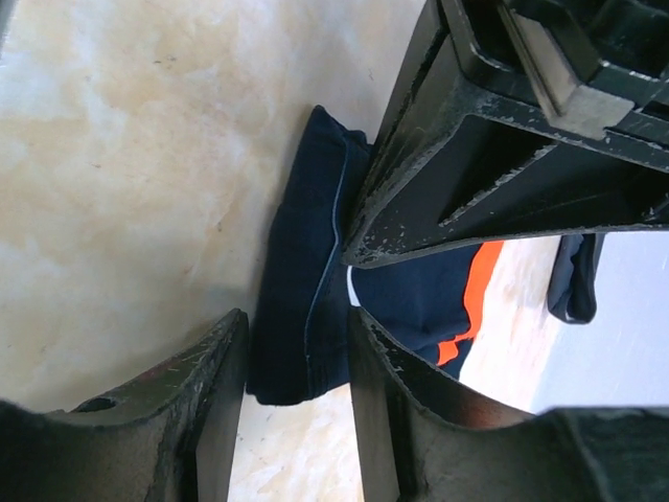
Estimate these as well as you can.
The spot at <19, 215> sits 91 mm from the camera.
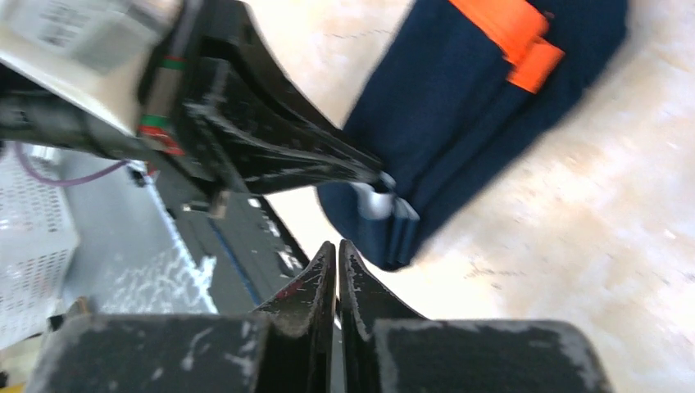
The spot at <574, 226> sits 168 mm from the camera.
